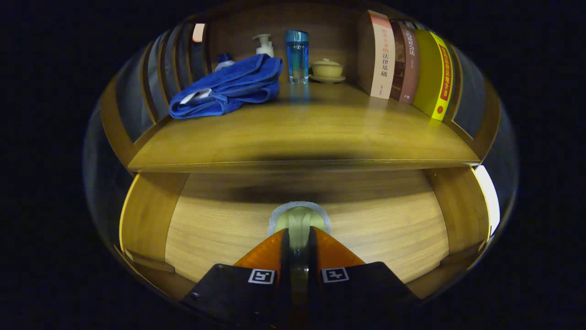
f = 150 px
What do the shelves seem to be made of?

They seem to be made of wood.

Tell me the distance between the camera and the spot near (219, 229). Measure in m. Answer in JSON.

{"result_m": 0.183}

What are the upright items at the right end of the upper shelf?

A row of books

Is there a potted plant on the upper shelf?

No, there is no potted plant on the upper shelf.

